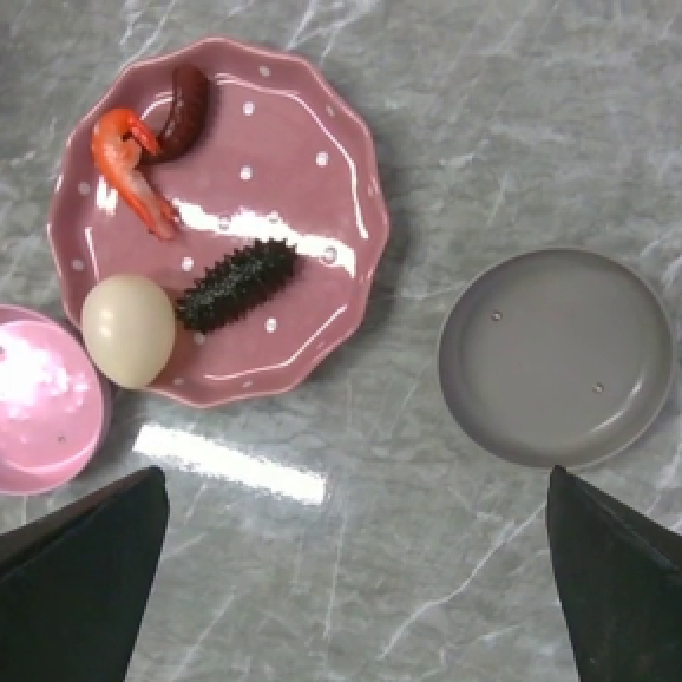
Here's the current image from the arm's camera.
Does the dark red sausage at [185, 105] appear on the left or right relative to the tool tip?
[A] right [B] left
[B]
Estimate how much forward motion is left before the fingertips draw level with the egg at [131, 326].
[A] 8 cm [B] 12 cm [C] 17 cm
[C]
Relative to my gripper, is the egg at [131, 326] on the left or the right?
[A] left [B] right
[A]
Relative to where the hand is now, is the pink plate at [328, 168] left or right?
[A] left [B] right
[A]
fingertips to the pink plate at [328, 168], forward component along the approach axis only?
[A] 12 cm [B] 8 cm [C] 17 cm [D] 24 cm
[D]
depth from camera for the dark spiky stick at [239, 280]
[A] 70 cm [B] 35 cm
[B]
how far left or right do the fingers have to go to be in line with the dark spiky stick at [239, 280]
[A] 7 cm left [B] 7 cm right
[A]
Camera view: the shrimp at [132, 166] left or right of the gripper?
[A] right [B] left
[B]
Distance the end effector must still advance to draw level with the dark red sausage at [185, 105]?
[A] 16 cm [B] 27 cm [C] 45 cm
[B]
